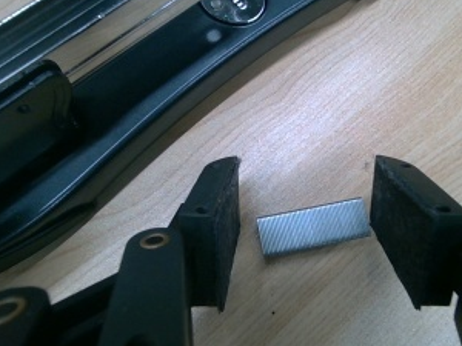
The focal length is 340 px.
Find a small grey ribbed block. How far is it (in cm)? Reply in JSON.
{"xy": [305, 229], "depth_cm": 11.3}
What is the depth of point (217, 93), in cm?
12.8
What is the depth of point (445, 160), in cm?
12.1
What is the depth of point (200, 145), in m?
0.123
